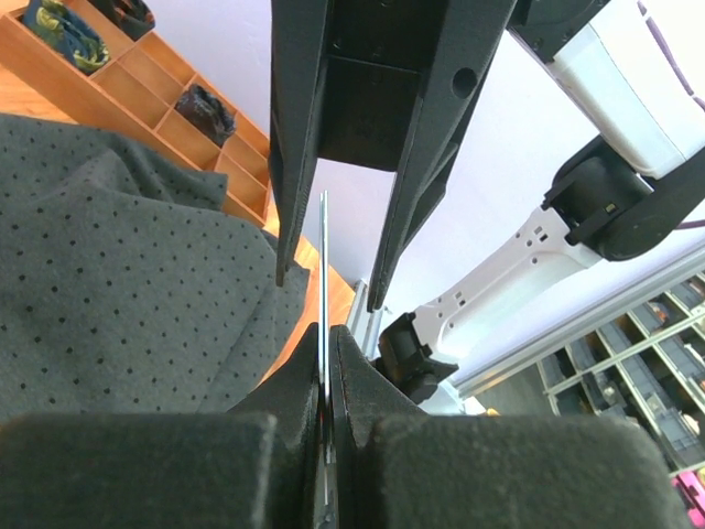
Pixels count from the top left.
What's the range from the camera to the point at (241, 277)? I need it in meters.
The point at (241, 277) has a depth from the camera of 0.492 meters.

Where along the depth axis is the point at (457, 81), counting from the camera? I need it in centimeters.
In this image, the depth of the point at (457, 81) is roughly 16.0 centimeters.

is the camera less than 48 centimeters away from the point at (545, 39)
yes

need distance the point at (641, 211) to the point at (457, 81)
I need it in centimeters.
A string stretched from the point at (641, 211) to the point at (457, 81) would measure 31.5 centimeters.

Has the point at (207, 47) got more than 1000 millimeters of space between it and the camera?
no

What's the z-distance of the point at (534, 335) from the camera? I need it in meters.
Relative to the camera, the point at (534, 335) sits at a depth of 0.882 meters.

